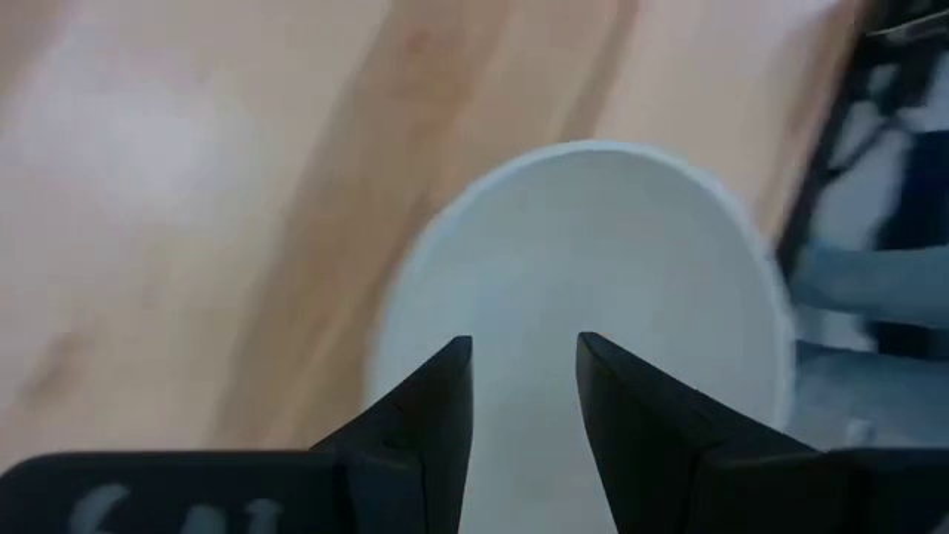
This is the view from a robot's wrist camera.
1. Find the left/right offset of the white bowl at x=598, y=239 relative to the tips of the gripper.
Approximately 3.9 centimetres right.
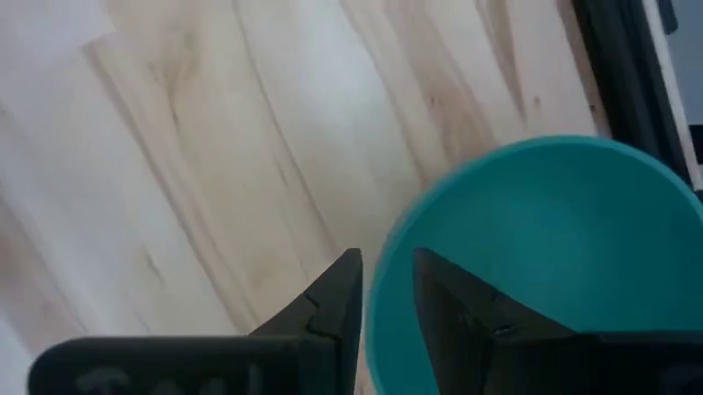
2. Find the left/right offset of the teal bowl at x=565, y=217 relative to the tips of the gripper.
Approximately 9.8 centimetres right.
